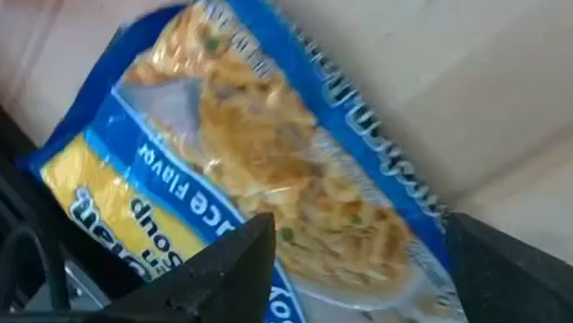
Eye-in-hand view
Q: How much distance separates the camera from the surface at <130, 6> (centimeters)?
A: Roughly 14.4 cm.
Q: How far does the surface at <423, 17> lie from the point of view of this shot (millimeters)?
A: Approximately 106 mm.
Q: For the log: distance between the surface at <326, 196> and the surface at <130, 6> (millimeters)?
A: roughly 97 mm
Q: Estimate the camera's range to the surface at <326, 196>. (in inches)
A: Its depth is about 4.3 in.
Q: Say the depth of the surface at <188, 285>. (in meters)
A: It's roughly 0.068 m from the lens.
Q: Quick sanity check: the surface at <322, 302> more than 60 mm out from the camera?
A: Yes
